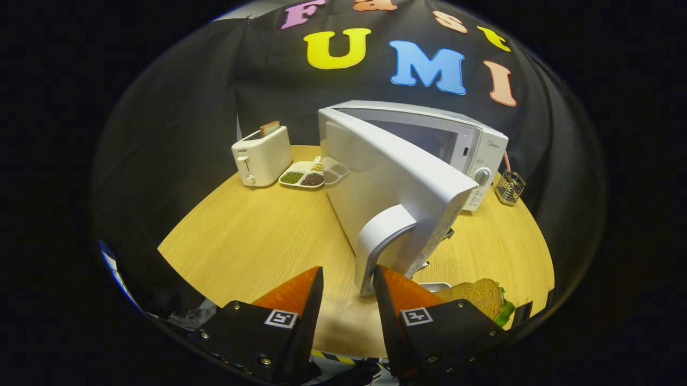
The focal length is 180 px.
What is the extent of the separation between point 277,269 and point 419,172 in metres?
0.304

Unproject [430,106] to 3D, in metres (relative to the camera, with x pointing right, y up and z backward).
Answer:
(0.366, 0.477, -0.617)

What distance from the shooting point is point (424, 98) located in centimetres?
59.7

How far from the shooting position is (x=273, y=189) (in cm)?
52.0

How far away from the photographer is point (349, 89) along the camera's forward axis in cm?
65.0

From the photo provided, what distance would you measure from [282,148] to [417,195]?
23.03 inches

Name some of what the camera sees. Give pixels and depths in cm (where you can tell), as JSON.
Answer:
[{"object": "wooden tabletop", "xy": [252, 235], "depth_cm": 35.9}, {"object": "toaster", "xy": [262, 155], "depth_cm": 46.6}, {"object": "door handle", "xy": [379, 244], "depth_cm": 11.3}, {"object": "microwave", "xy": [472, 145], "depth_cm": 29.0}, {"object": "small wire basket", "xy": [509, 187]}, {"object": "sandwich", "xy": [480, 297]}]

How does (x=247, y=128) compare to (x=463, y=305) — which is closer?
(x=463, y=305)

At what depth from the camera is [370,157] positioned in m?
0.162

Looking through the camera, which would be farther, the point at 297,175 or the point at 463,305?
the point at 297,175

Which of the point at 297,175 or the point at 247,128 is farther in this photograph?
the point at 247,128

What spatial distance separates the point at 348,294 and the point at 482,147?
1.333ft

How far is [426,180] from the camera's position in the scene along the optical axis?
0.099m

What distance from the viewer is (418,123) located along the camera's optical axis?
30.5cm

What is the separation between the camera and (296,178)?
551mm

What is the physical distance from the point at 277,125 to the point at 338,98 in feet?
1.122

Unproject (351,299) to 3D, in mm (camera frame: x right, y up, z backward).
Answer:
(5, -179, -233)

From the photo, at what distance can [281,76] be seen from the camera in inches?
24.70
